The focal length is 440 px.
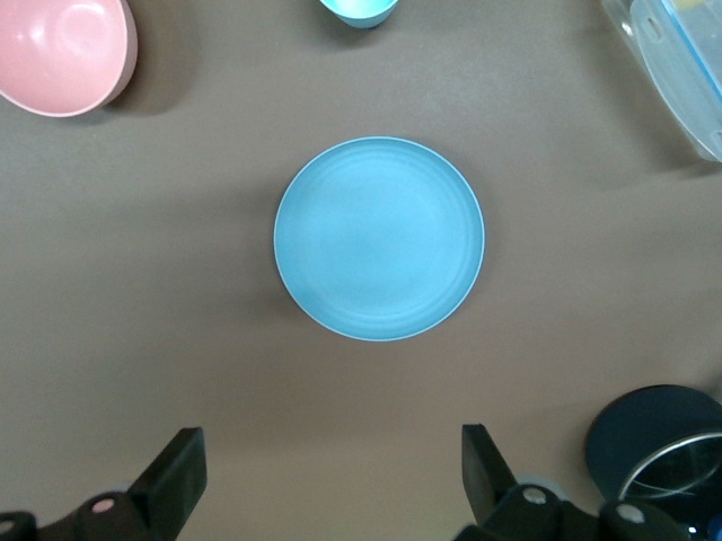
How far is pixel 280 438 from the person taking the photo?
1.678 feet

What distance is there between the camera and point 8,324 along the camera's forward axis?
1.581 feet

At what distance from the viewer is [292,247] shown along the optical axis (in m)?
0.434

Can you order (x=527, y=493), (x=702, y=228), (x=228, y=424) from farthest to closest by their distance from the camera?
(x=228, y=424) > (x=702, y=228) > (x=527, y=493)

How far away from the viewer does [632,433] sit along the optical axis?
1.421ft

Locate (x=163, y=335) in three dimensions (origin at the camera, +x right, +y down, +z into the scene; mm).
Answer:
(-221, 69, 478)

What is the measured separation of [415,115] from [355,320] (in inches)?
8.23

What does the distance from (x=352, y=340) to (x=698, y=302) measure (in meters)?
0.358

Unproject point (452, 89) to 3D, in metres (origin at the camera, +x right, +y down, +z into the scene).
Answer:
(0.081, -0.166, 0.394)

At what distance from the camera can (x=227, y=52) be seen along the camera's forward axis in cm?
39.2

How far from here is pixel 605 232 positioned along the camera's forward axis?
42.6cm

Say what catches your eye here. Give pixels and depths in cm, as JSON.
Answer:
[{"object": "light blue flat plate", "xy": [379, 238], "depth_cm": 43.4}]

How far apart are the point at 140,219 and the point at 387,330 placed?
276mm

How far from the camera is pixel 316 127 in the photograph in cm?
40.9

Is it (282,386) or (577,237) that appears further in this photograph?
(282,386)

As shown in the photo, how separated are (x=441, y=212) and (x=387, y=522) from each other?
0.393 meters

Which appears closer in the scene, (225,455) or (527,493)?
(527,493)

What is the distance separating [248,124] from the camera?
410mm
